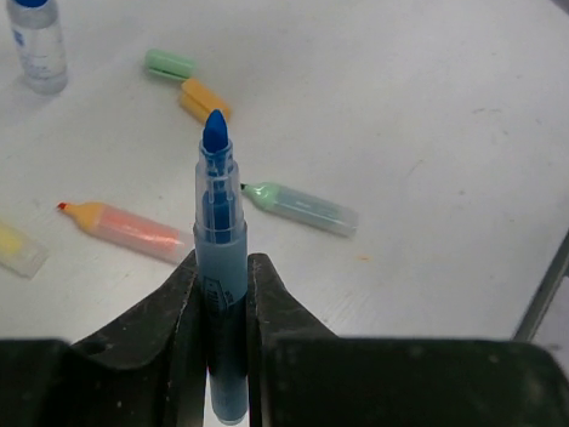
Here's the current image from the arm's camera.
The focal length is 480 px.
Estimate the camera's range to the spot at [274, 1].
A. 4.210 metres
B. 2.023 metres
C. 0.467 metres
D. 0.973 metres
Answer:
C.
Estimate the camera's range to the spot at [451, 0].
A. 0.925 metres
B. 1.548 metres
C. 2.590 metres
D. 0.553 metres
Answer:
D.
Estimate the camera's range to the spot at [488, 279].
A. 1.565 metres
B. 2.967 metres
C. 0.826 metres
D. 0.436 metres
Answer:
D.
